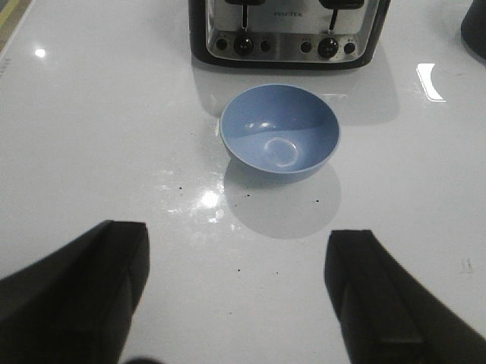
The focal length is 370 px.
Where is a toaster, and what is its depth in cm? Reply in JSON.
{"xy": [314, 34], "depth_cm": 50.5}
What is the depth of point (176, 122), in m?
0.494
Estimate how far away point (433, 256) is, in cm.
38.7
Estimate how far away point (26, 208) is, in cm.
41.2
